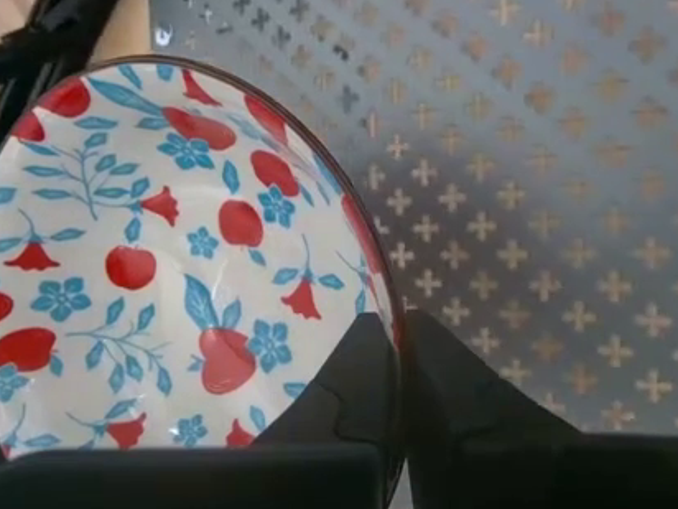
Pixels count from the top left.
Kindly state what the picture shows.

The picture shows a close view of dark gripper fingers at the rim of a floral-patterned bowl, beside a grey surface with a cross pattern.

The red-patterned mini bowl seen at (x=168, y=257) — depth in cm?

15.4 cm.

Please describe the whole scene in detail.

A white dish decorated with red fruit and flowers, blue blossoms and blue leaves fills the left side of the view, and its rim is dark. Dark gripper fingers meet at the dish's edge near the bottom of the picture. To the right is a shiny grey surface covered with pale cross shapes, and a black object appears in the top left corner.

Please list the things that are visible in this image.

A patterned bowl, dark gripper fingers, a grey surface with rows of cross-shaped marks, and a black object in the top left corner are visible.

